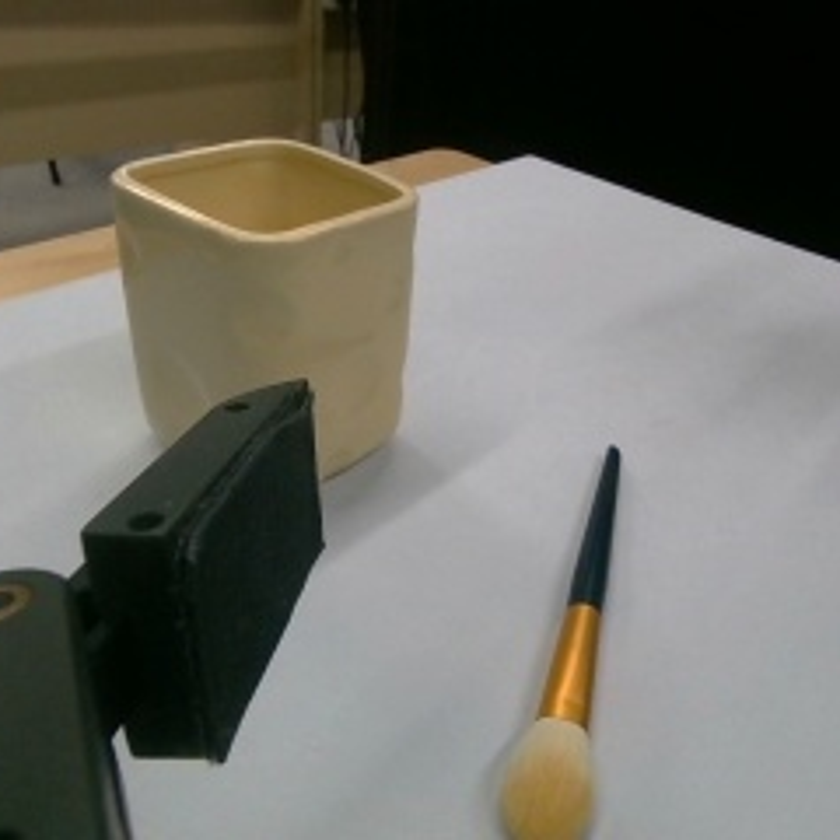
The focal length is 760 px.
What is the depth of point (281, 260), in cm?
22.9
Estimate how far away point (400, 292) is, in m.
0.28
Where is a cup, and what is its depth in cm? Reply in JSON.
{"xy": [236, 264], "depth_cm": 22.8}
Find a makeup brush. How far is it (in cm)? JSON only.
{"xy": [551, 771], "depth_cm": 20.4}
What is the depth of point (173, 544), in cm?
6.5
